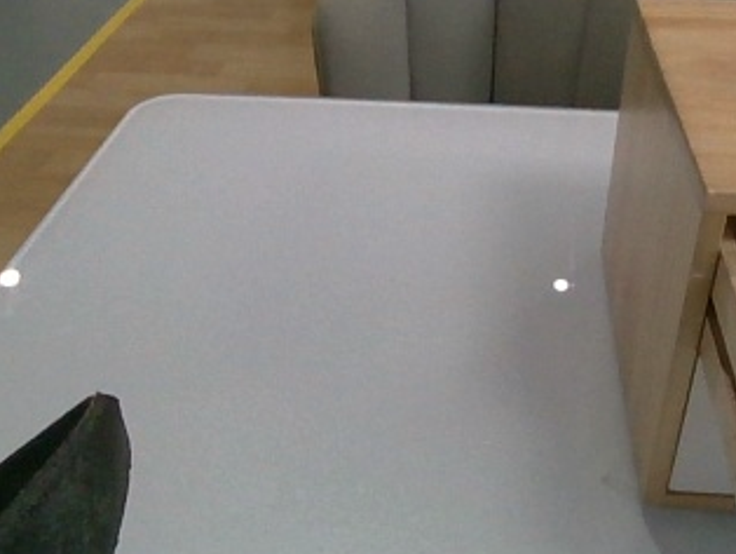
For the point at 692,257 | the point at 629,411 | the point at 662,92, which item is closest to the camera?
the point at 692,257

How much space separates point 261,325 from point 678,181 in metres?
0.328

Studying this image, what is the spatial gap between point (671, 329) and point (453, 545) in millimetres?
167

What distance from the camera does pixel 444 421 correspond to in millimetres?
592

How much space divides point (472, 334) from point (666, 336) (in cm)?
20.7

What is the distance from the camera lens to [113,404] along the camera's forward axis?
0.099 m

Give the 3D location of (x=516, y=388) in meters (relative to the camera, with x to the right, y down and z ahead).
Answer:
(0.098, 0.073, 0.617)

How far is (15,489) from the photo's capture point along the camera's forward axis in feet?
0.274

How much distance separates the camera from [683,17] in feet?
1.901

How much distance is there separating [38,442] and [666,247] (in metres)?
0.436

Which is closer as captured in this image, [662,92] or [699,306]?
[699,306]

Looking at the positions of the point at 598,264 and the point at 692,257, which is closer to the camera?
the point at 692,257

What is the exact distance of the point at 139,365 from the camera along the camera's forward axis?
0.642m

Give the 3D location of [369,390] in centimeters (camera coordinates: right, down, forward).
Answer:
(0.1, 7.4, 61.8)

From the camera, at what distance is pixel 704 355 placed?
0.441 meters

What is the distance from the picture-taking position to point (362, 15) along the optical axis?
3.618ft

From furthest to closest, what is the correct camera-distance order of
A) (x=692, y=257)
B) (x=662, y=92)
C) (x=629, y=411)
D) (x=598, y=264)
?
(x=598, y=264)
(x=629, y=411)
(x=662, y=92)
(x=692, y=257)

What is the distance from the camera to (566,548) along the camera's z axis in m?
0.510

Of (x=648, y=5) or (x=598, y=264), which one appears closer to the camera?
(x=648, y=5)

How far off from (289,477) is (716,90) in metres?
0.325

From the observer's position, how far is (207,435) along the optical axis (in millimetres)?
587

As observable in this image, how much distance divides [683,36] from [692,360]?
21.3cm

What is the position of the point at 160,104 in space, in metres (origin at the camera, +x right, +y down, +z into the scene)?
(-0.216, -0.180, 0.980)
